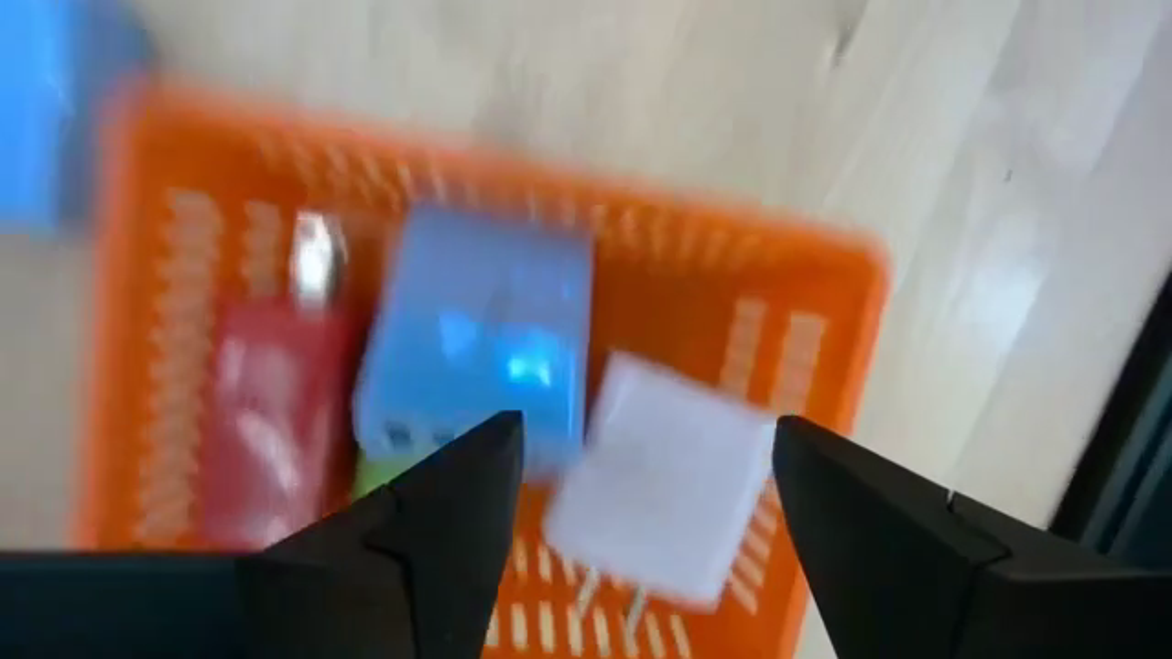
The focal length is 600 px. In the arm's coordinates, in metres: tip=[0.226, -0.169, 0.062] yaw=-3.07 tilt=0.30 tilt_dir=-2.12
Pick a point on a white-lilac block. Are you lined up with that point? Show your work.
White-lilac block: at (654, 480)
Going straight down, the gripper lands at: (634, 426)
Error right in the picture ≈ 0.004 m
Error up in the picture ≈ -0.011 m
Picture right, in the arm's axes = (cos(yaw), sin(yaw)) = (cos(-3.07), sin(-3.07)) = (-0.997, -0.072)
Picture up, in the arm's axes = (-sin(yaw), cos(yaw)) = (0.072, -0.997)
Move = error right × picture right + error up × picture up = 0.004 × (-0.997, -0.072) + (-0.011) × (0.072, -0.997) = (-0.005, 0.011) m
Goal = tip + move = (0.226, -0.169) + (-0.005, 0.011) = (0.221, -0.158) m
Length of the move = √((-0.005)² + 0.011²) = 0.012 m
Lined up (within 0.02 m)? 0.012 < 0.02, so yes
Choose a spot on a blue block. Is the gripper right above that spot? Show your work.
Blue block: at (480, 348)
Going straight down, the gripper lands at: (634, 426)
Error right in the picture ≈ -0.030 m
Error up in the picture ≈ 0.015 m
Picture right, in the arm's axes = (cos(yaw), sin(yaw)) = (cos(-3.07), sin(-3.07)) = (-0.997, -0.072)
Picture up, in the arm's axes = (-sin(yaw), cos(yaw)) = (0.072, -0.997)
Move = error right × picture right + error up × picture up = -0.030 × (-0.997, -0.072) + 0.015 × (0.072, -0.997) = (0.031, -0.013) m
Goal = tip + move = (0.226, -0.169) + (0.031, -0.013) = (0.257, -0.182) m
Length of the move = √(0.031² + (-0.013)²) = 0.034 m
Lined up (within 0.02 m)? 0.034 ≥ 0.02, so no
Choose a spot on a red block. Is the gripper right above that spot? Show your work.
Red block: at (271, 412)
Going straight down, the gripper lands at: (634, 426)
Error right in the picture ≈ -0.073 m
Error up in the picture ≈ 0.002 m
Picture right, in the arm's axes = (cos(yaw), sin(yaw)) = (cos(-3.07), sin(-3.07)) = (-0.997, -0.072)
Picture up, in the arm's axes = (-sin(yaw), cos(yaw)) = (0.072, -0.997)
Move = error right × picture right + error up × picture up = -0.073 × (-0.997, -0.072) + 0.002 × (0.072, -0.997) = (0.073, 0.003) m
Goal = tip + move = (0.226, -0.169) + (0.073, 0.003) = (0.299, -0.166) m
Length of the move = √(0.073² + 0.003²) = 0.073 m
Lined up (within 0.02 m)? 0.073 ≥ 0.02, so no
